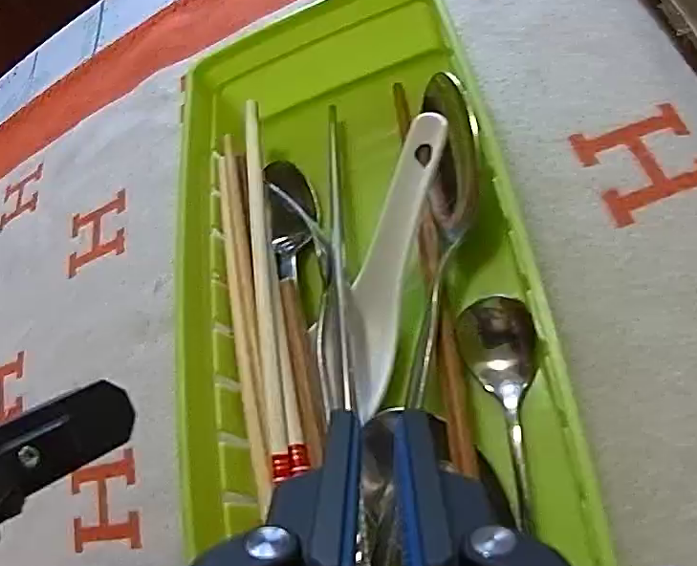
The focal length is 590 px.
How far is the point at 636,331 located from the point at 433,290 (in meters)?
0.068

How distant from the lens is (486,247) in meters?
0.201

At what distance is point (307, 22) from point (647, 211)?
16.2cm

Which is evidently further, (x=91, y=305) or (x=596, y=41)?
(x=91, y=305)

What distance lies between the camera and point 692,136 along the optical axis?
0.186 metres

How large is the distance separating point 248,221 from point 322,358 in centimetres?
6.5

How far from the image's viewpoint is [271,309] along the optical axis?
203 millimetres

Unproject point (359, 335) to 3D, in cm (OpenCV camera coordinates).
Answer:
(0.4, 1.8, 19.7)

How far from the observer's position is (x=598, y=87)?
0.211m

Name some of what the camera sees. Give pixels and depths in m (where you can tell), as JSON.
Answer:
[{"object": "white ceramic spoon", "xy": [397, 268], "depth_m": 0.193}, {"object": "lime green utensil tray", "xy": [315, 38], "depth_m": 0.245}, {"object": "metal utensil handle", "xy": [368, 535]}]

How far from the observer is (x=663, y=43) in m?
0.216

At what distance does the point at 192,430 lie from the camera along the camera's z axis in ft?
0.573

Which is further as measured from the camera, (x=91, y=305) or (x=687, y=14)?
(x=687, y=14)

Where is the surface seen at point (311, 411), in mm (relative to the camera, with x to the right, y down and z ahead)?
(-12, 42, 187)

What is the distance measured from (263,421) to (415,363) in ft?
0.175

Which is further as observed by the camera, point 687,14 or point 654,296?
point 687,14

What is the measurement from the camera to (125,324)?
10.59 inches

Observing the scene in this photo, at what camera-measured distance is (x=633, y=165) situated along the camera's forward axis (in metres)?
0.192
